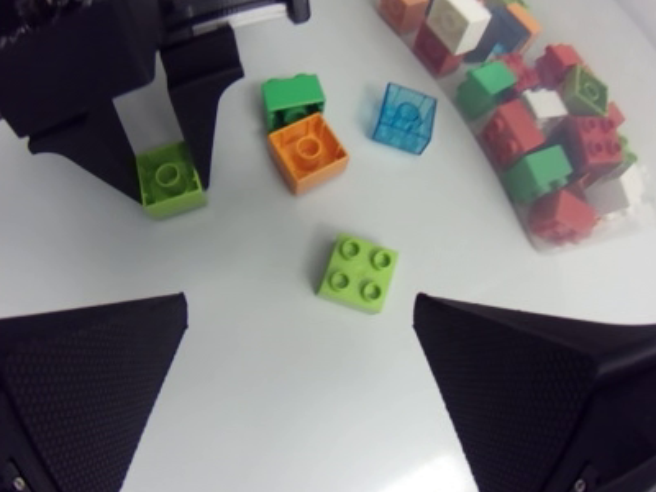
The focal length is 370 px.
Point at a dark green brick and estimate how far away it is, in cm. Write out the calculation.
Position in the image: (294, 99)
Edges: (263, 108), (322, 88)
Size in pixels = √((322 − 263)² + (108 − 88)²) = 62 px
Real size ≈ 3.4 cm
Distance = focal length × real size ÷ size in pixels = 370 × 3.4 ÷ 62 = 20.3 cm
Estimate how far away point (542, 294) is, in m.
0.194
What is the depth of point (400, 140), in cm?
20.7
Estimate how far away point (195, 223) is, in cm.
19.8
